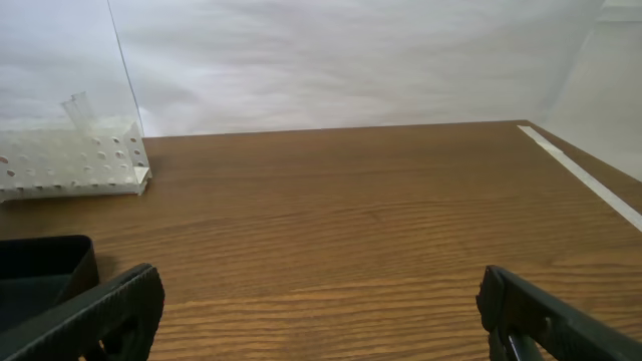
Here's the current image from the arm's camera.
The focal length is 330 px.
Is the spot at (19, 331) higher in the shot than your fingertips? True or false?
False.
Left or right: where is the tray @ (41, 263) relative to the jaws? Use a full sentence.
To reach the tray @ (41, 263), the hand has to go left.
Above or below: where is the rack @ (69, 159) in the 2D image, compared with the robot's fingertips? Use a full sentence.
The rack @ (69, 159) appears above the robot's fingertips in the 2D image.
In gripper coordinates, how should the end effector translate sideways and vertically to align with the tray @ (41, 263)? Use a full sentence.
To line the gripper up with the tray @ (41, 263) in its own frame, it should move 271 millimetres to the left and 142 millimetres down.
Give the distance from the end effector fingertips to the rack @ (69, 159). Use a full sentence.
The straight-line distance between the gripper tips and the rack @ (69, 159) is 446 millimetres.
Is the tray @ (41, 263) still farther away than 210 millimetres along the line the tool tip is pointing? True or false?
false
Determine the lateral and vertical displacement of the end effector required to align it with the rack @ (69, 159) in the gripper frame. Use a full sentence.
To line the gripper up with the rack @ (69, 159) in its own frame, it should move 320 millimetres to the left and 95 millimetres down.
